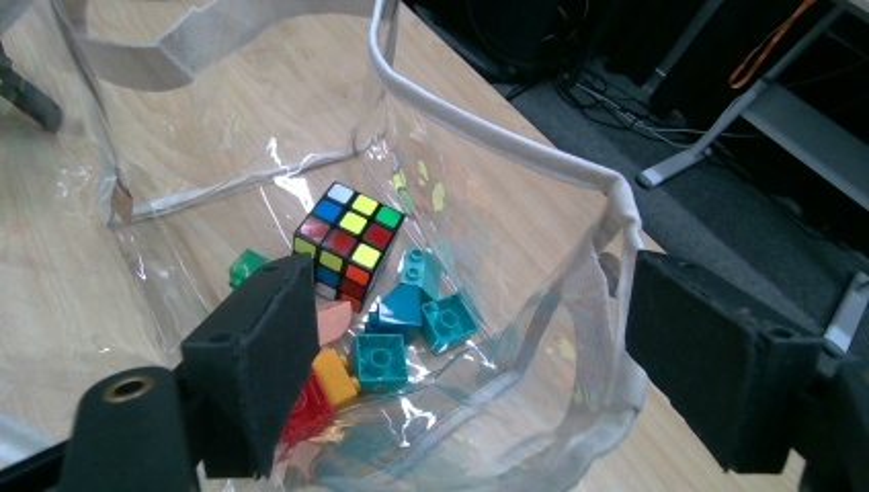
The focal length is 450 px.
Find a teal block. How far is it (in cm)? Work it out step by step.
Pixel: (447, 322)
Edge pixels: (422, 334), (468, 310)
Size in pixels = sqrt((468 - 422)^2 + (334 - 310)^2) = 52 px
Physical size: about 3.8 cm
Distance = focal length * physical size / size in pixels = 450 * 3.8 / 52 = 32.9 cm
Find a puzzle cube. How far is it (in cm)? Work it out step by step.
Pixel: (349, 230)
Edge pixels: (303, 225), (382, 264)
Size in pixels = sqrt((382 - 303)^2 + (264 - 225)^2) = 88 px
Physical size: about 5.5 cm
Distance = focal length * physical size / size in pixels = 450 * 5.5 / 88 = 28.1 cm
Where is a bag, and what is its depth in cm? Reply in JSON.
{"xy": [257, 103], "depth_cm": 41.3}
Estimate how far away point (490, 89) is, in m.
0.54
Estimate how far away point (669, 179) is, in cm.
172.7
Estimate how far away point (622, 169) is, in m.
1.68
